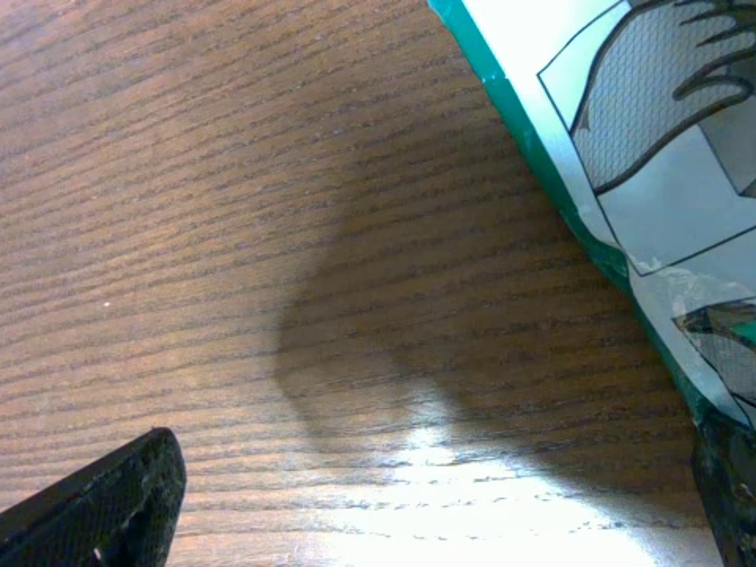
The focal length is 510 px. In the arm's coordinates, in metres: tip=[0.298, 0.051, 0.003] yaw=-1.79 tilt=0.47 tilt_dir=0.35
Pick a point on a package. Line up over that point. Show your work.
Package: at (722, 120)
Going straight down, the gripper lands at: (447, 441)
Gap right in the picture ≈ 0.045 m
Gap up in the picture ≈ 0.058 m
Picture right, in the arm's axes = (cos(yaw), sin(yaw)) = (cos(-1.79), sin(-1.79)) = (-0.217, -0.976)
Picture up, in the arm's axes = (-sin(yaw), cos(yaw)) = (0.976, -0.217)
Move = gap right × picture right + gap up × picture up = 0.045 × (-0.217, -0.976) + 0.058 × (0.976, -0.217) = (0.047, -0.057) m
Goal = tip + move = (0.298, 0.051) + (0.047, -0.057) = (0.345, -0.006) m
Length of the move = √(0.047² + (-0.057)²) = 0.074 m
Lined up before the move (within 0.02 m)? 0.074 ≥ 0.02, so no
